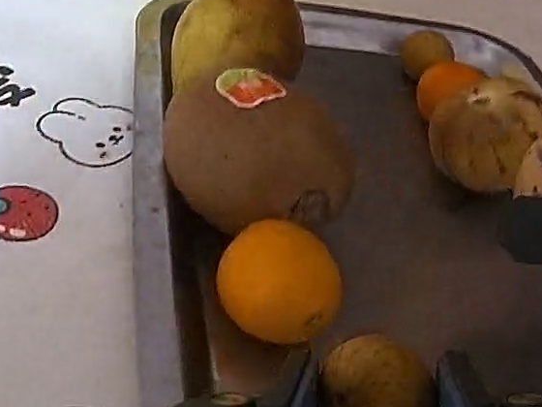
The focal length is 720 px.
Operator: Would a coin placed midway between the small brown fruit seen at (429, 52) and the orange seen at (279, 280) be on the right of the orange seen at (279, 280) in the photo?
Robot: Yes.
Operator: In a Ken Burns effect going from the small spotted yellow fruit seen at (377, 401) to the striped melon, does the view drift right or left?
Robot: Right.
Operator: To put a marker next to the orange seen at (279, 280) on the side nearest the striped melon, should it go on the left or right of the orange seen at (279, 280) in the photo?
Robot: Right.
